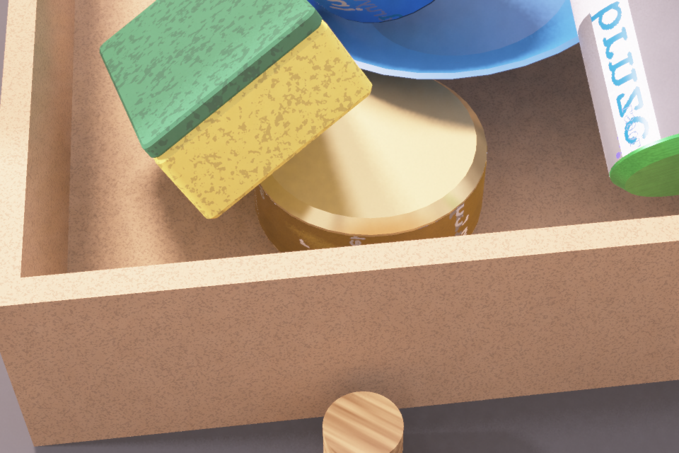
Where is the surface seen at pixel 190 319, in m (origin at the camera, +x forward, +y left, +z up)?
(0.387, 0.044, -0.028)

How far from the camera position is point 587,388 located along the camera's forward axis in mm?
441

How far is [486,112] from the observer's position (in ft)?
1.720

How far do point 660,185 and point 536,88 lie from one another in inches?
4.33

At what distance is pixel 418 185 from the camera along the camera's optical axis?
1.482 feet

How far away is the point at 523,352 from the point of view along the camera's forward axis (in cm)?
42.0

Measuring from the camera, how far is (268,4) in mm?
425

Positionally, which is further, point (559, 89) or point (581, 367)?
point (559, 89)

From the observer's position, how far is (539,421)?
17.05 inches

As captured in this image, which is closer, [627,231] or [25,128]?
[627,231]

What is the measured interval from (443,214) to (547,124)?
0.306ft

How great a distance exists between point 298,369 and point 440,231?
7.6cm

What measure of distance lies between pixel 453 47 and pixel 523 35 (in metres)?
0.027

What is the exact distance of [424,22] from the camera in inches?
20.42

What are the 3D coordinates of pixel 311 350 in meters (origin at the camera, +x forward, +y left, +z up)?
(0.406, 0.009, -0.038)

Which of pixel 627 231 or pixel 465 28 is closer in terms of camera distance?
pixel 627 231

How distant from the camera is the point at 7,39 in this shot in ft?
1.469
